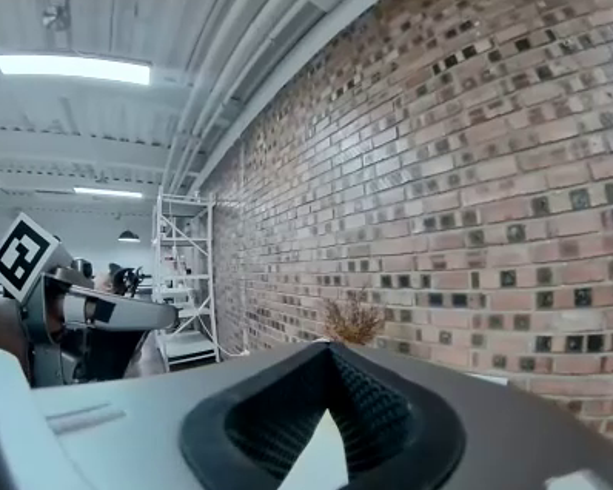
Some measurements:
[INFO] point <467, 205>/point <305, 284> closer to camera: point <467, 205>
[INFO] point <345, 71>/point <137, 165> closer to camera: point <345, 71>
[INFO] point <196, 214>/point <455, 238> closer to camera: point <455, 238>
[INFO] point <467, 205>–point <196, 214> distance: 3.134 metres
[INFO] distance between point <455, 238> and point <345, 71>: 0.946 metres
